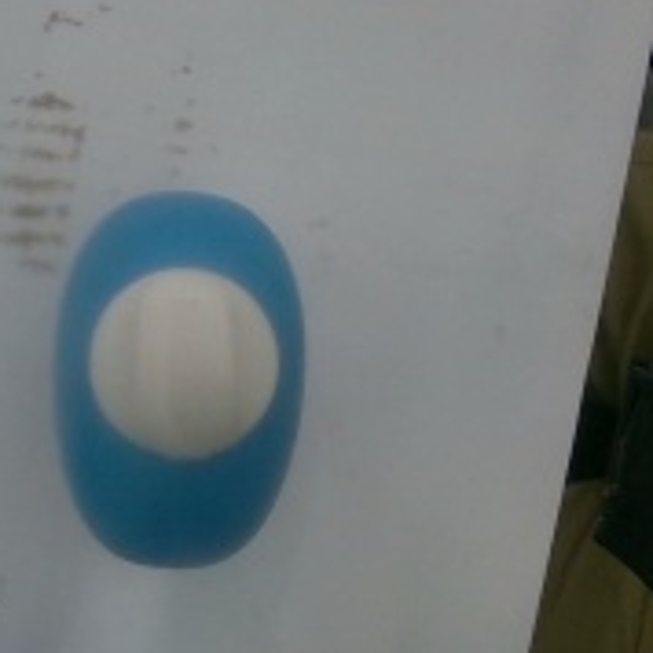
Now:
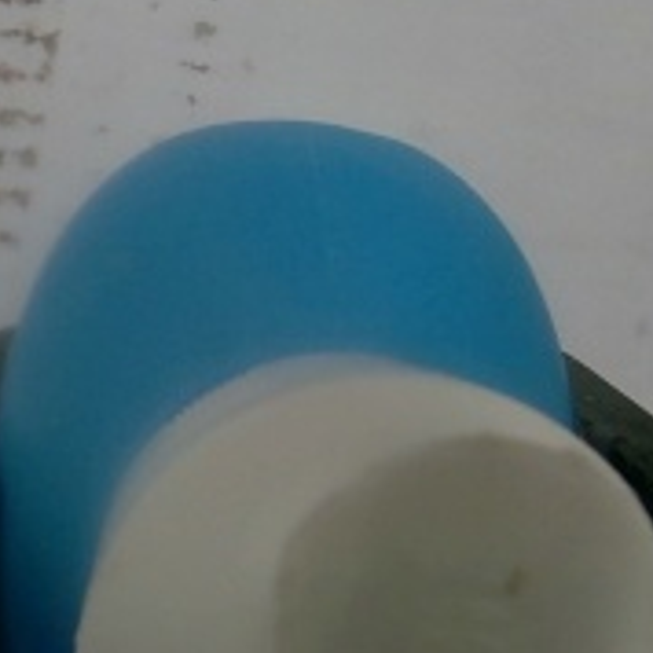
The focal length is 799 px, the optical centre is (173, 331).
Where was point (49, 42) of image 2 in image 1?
[78, 134]
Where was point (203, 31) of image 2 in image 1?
[183, 126]
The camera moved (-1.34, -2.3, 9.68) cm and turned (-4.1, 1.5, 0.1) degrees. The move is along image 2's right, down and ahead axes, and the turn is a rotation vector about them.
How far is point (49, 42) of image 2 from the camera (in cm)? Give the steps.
Same point in image 1: (78, 134)
Lens distortion: small
With the camera's turn undone = (78, 134) rotated by (4.1, -1.5, -0.1) degrees = (54, 72)
Shift in y = 72 - 42 = 30 px
Pixels from centre = 72 - 331 = -259 px
Depth = (focal length * move down - pixels from centre * move ahead) / shift = (799 * (-2.3) - (-259) * 9.68) / 30 = (-1837.7 - (-2507.12)) / 30 = 669.42 / 30 = 22.3 cm
